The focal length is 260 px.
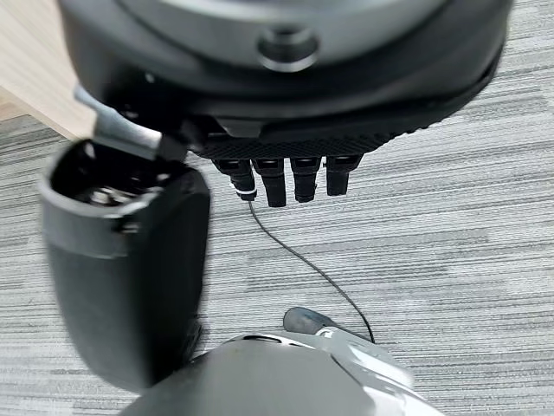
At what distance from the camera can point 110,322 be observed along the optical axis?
8.7 cm

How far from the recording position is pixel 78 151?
6.5 cm

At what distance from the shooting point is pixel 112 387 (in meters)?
0.61

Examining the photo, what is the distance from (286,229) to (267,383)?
20.71 inches

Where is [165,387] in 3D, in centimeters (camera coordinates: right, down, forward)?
(-4.0, 6.2, 9.5)

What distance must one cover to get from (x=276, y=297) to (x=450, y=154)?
505mm

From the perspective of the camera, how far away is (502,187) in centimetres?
55.2

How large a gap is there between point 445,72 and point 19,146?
1.27 meters

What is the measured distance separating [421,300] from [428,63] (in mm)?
584

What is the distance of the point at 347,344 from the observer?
0.31 m

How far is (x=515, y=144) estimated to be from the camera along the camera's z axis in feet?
1.87

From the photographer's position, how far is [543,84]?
1.930ft

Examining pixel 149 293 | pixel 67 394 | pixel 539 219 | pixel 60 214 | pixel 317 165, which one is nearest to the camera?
pixel 60 214

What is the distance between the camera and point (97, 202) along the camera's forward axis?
0.206 ft

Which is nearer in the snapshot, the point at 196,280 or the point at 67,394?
the point at 196,280

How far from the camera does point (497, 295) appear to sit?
50.8 centimetres

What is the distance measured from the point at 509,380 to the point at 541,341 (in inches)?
3.68

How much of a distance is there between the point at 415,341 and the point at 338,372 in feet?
1.64

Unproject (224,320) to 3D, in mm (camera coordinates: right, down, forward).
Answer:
(-117, 234, 596)

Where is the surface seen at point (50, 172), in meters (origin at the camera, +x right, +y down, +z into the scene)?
(-0.056, -0.011, 0.065)

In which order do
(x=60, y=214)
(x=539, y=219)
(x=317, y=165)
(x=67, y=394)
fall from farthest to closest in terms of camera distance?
(x=67, y=394) > (x=539, y=219) > (x=317, y=165) > (x=60, y=214)

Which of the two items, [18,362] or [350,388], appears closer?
[350,388]
